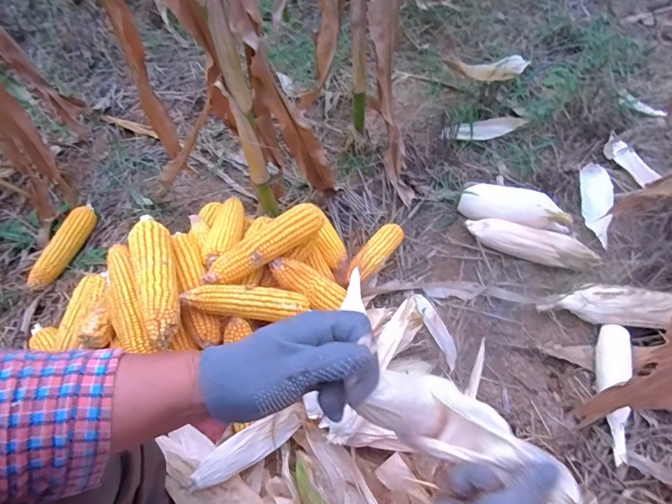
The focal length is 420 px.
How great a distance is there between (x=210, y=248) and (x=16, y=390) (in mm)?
455

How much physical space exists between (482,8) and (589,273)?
41.52 inches

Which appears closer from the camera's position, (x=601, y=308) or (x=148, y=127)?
(x=601, y=308)

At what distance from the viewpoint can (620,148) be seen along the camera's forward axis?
104.7cm

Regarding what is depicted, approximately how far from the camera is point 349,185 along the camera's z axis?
41.43 inches

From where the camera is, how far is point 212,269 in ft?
2.165

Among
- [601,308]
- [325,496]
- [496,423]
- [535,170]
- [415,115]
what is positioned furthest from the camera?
[415,115]

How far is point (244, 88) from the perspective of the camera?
26.18 inches

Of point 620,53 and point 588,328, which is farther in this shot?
point 620,53

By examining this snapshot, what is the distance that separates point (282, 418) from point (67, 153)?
3.221 ft

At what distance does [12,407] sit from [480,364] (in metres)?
0.704

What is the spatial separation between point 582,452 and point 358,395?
594mm

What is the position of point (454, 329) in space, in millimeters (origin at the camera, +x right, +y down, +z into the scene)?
(231, 151, 817)

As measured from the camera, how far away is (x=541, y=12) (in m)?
1.385

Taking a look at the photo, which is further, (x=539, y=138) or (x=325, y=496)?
(x=539, y=138)

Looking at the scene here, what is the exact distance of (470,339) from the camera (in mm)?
808

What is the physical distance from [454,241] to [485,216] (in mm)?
86

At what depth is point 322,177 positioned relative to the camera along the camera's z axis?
3.116ft

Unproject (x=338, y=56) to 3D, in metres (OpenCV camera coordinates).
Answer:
(0.006, -0.596, 1.274)

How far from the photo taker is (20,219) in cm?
103.7

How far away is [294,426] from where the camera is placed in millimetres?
711

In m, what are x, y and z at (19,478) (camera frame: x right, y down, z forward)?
(-0.201, 0.144, 0.266)

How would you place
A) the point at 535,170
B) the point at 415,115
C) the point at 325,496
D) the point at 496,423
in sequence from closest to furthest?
the point at 496,423, the point at 325,496, the point at 535,170, the point at 415,115
